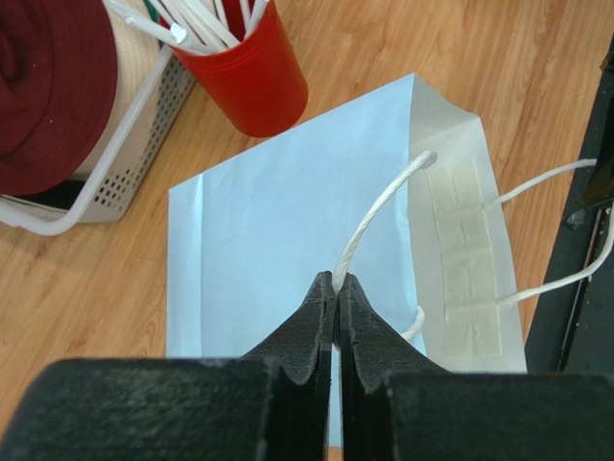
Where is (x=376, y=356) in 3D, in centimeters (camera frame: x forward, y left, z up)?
(7.7, -1.3, -2.4)

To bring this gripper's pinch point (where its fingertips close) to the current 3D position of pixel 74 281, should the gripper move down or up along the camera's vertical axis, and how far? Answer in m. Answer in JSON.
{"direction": "down", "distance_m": 0.043}

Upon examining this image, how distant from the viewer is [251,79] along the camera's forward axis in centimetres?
40.5

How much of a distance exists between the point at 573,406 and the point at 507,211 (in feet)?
1.435

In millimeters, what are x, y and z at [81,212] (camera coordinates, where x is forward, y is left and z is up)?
(419, 218, 17)

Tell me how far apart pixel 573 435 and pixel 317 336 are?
0.063 metres

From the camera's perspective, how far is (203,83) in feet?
1.374

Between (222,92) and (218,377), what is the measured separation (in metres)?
0.427

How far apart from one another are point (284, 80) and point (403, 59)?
0.516 ft

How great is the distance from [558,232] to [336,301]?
0.385 m

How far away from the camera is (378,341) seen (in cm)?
8.5

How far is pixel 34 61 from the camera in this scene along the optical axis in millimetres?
391

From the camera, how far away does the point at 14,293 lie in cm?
53.8

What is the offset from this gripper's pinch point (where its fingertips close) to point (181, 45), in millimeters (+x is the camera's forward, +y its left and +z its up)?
(231, 122, 185)

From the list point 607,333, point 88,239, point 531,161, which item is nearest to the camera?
point 607,333

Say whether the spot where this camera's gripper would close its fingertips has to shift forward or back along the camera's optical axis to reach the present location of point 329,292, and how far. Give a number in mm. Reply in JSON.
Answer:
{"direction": "back", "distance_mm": 26}

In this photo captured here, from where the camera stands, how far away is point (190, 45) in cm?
38.6

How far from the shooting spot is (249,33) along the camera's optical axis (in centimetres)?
39.2

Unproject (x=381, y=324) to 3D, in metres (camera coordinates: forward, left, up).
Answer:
(0.096, -0.018, -0.022)

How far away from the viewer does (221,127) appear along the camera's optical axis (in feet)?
1.731

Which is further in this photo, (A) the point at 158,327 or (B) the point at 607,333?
(A) the point at 158,327

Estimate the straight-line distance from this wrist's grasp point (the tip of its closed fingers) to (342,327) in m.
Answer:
0.053

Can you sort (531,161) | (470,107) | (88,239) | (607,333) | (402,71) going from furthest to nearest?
(88,239), (402,71), (470,107), (531,161), (607,333)

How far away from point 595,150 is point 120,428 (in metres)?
0.511

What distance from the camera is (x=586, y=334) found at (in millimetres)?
375

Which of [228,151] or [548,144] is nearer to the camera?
[548,144]

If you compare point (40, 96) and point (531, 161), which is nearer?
point (40, 96)
